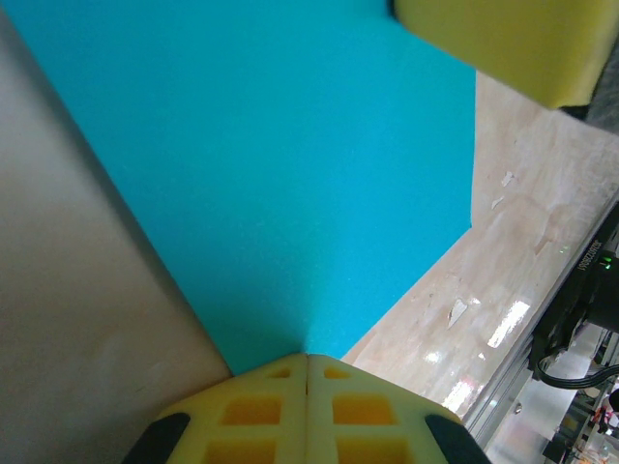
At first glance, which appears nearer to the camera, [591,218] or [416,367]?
[416,367]

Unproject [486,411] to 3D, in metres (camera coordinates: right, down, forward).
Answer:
(0.125, 0.120, 0.257)

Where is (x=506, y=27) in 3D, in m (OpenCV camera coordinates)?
(0.033, -0.033, 0.060)

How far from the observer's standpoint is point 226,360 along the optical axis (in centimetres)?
7.7

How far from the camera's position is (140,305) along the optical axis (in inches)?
2.39

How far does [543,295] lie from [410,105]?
239mm

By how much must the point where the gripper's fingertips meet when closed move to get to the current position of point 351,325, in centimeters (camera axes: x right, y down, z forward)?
(1.3, -0.9, 1.1)

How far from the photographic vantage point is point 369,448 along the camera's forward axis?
60mm

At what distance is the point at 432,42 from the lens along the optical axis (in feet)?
0.234

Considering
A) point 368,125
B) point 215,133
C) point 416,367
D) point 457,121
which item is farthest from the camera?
point 416,367

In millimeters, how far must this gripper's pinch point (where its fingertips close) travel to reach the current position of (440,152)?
71

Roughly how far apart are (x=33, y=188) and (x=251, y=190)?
3.3 centimetres

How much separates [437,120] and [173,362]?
8.7 centimetres

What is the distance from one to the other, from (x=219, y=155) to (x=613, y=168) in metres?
0.352

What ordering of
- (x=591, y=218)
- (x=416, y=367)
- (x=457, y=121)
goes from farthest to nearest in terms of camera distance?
(x=591, y=218) > (x=416, y=367) > (x=457, y=121)

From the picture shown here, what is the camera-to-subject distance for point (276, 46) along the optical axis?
0.063 metres

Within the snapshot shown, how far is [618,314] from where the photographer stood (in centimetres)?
30.7

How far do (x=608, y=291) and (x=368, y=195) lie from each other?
328mm

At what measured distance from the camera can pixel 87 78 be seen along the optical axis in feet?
0.152

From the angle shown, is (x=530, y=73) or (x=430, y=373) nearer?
(x=530, y=73)

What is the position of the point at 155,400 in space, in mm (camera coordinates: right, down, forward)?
(-27, 30, 68)

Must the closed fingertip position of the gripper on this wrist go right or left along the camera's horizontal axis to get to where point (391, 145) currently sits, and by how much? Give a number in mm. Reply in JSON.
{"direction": "right", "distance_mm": 21}

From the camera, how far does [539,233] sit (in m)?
0.208

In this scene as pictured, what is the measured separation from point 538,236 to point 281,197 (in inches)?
7.51

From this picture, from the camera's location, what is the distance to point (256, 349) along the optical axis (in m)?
0.082

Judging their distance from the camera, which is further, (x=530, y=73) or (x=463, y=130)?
(x=463, y=130)

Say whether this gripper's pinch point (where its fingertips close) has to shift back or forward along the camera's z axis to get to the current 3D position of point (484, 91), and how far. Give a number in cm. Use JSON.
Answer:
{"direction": "forward", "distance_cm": 2.1}
